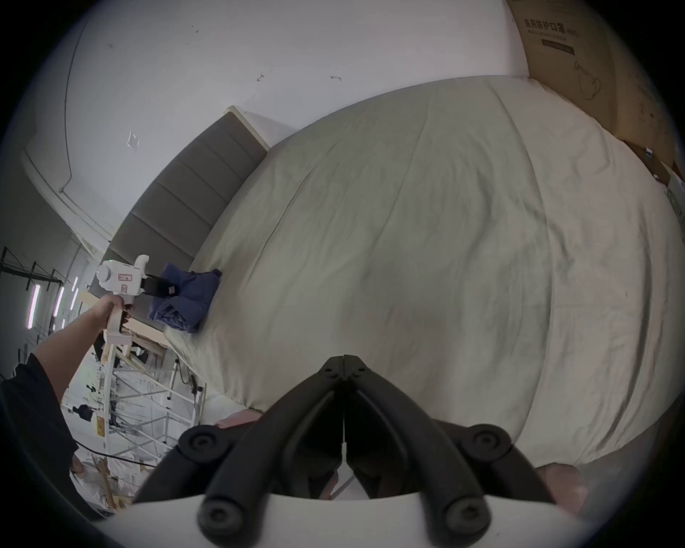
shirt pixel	column 191, row 295
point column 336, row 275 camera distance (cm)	28.2
